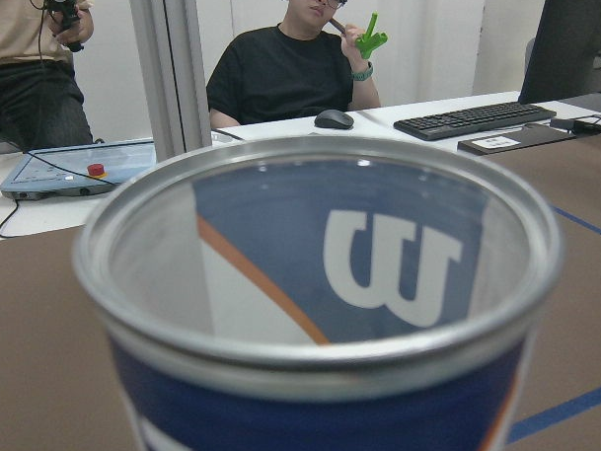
Pixel (418, 138) lies at roughly 112.2 cm from the camera.
The direct distance between pixel (418, 138) and pixel (278, 377) works out to 108.9 cm.
Pixel (317, 68) appears at a camera distance of 150.4 cm.
The depth gap between pixel (358, 353) and the farther pixel (559, 199) is 45.7 cm.
Of pixel (36, 410) and pixel (278, 377), the one with the larger depth is pixel (36, 410).
Seen from the camera, pixel (287, 435) lies at a depth of 10.7 cm.
